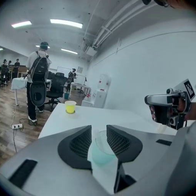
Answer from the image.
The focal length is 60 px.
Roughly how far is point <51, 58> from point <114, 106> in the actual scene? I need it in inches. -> Around 226.8 in.
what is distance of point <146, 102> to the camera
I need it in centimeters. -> It's roughly 13.5 cm from the lens.
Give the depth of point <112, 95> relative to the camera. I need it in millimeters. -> Looks like 1333 mm.
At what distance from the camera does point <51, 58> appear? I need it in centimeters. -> 338.7 cm.
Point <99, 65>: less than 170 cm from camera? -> No.
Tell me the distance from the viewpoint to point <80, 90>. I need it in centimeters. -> Approximately 457.8 cm.
